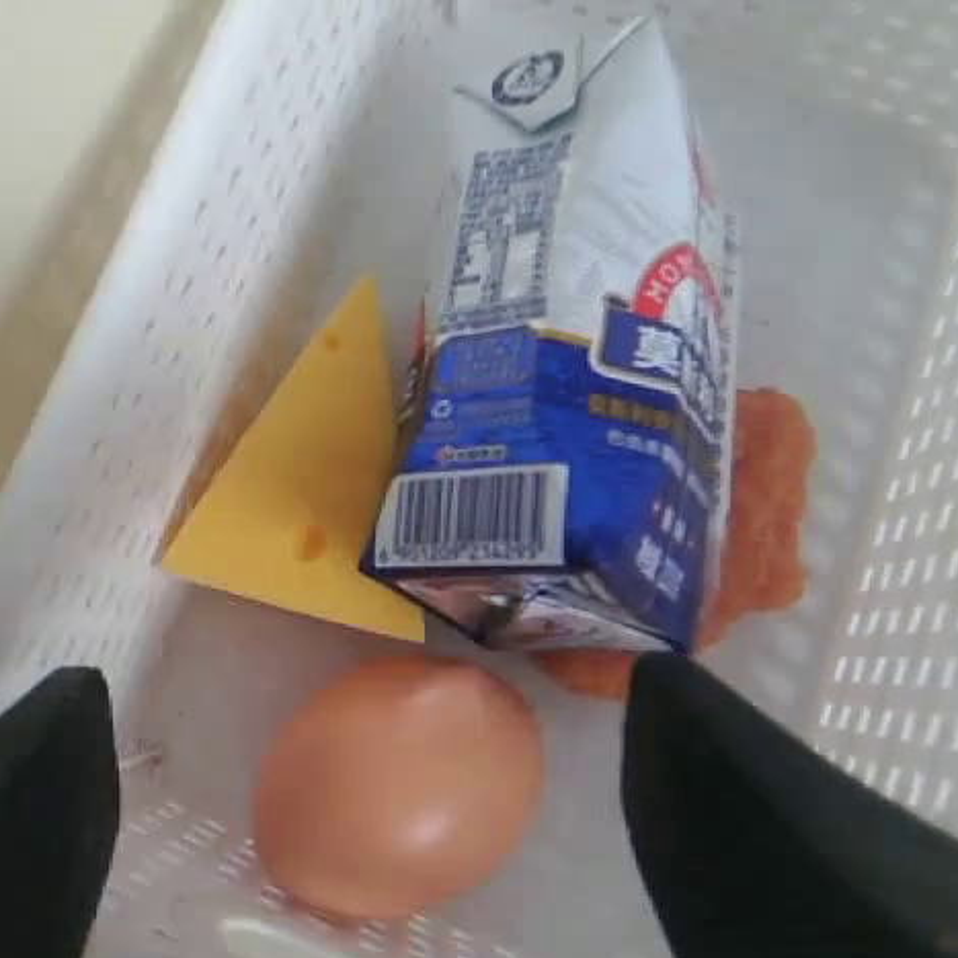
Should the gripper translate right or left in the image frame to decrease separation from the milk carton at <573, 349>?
Right
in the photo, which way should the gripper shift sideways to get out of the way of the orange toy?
Left
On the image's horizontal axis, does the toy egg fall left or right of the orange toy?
Left
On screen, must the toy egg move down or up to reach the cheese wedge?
Up
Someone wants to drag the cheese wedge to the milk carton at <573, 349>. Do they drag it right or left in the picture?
Right
